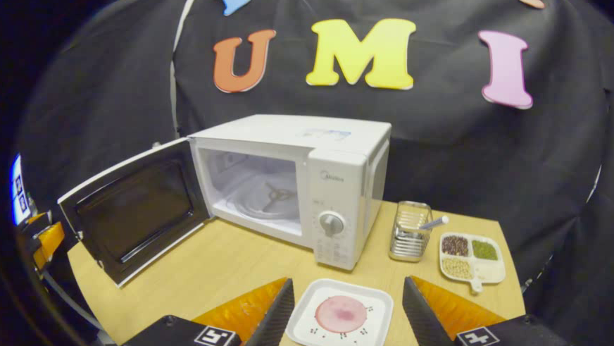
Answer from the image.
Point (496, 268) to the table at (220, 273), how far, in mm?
574
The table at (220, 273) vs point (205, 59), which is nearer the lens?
table at (220, 273)
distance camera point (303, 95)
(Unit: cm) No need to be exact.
74
